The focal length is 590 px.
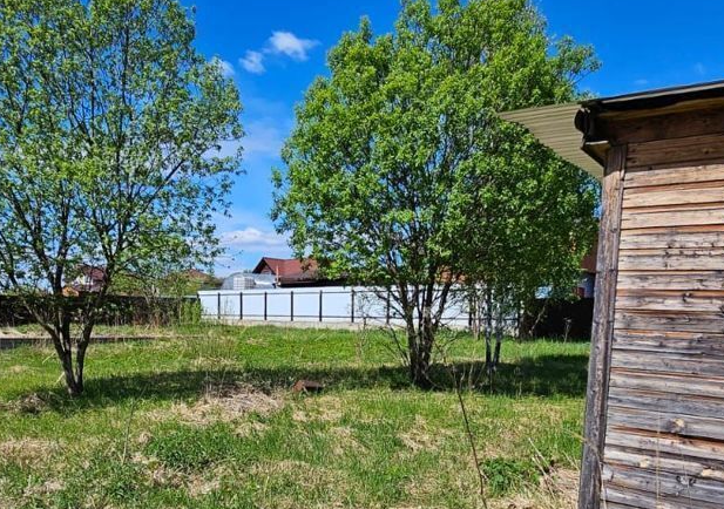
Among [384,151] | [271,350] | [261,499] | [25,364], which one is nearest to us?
[261,499]

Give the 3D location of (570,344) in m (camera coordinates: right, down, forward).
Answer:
(7.60, 3.46, 21.70)

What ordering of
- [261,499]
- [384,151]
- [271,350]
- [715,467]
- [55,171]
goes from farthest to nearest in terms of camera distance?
[271,350]
[384,151]
[55,171]
[261,499]
[715,467]

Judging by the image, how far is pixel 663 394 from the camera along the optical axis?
134 inches

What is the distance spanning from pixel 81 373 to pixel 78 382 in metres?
0.35

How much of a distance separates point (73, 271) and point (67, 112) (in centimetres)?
258

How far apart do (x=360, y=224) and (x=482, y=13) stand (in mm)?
4615

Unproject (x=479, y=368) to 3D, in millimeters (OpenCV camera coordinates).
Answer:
(2693, 2746, 13518)

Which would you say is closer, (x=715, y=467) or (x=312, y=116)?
(x=715, y=467)

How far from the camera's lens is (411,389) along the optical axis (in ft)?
36.5

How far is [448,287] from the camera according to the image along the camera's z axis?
12346mm

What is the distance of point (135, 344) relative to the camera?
17858 millimetres

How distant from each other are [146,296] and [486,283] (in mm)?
7071

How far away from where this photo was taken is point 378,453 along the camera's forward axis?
6.43 m

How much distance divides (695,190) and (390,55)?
9424 millimetres

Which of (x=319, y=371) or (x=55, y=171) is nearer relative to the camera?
(x=55, y=171)

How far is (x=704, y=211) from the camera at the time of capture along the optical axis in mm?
3456

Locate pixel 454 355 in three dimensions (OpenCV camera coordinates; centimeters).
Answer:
(252, 291, 1608)

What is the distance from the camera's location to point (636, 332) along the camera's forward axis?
3547 mm

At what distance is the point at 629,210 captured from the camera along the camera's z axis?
370cm

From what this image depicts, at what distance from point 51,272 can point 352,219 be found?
5.50 m

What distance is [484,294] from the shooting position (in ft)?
41.9
